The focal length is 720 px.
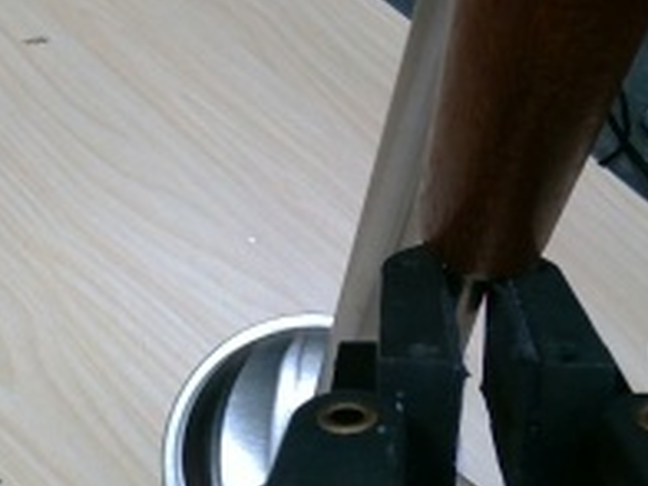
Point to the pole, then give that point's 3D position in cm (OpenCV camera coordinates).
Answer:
(398, 196), at (1.8, -1.1, 16.8)

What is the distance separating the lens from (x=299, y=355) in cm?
38.4

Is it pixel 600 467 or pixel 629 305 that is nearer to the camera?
pixel 600 467

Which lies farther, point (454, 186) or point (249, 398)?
point (249, 398)

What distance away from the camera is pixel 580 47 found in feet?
0.209

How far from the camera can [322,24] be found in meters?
0.528

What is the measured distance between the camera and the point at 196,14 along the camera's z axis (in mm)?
519

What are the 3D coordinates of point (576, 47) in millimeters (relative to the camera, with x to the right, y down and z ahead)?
(23, -18, 64)

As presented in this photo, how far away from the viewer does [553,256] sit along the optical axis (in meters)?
0.437

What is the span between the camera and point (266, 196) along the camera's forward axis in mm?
441

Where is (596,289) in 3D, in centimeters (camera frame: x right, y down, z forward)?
(16.8, 2.9, 42.7)

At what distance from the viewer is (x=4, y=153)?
0.440m

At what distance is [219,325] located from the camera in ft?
1.292

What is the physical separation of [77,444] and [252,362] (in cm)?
9.1

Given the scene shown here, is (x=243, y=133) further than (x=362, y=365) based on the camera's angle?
Yes

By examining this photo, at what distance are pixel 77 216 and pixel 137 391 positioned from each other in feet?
0.369

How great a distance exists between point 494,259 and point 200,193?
0.360m

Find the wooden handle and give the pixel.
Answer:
(547,47)

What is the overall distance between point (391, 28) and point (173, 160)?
19.7 cm
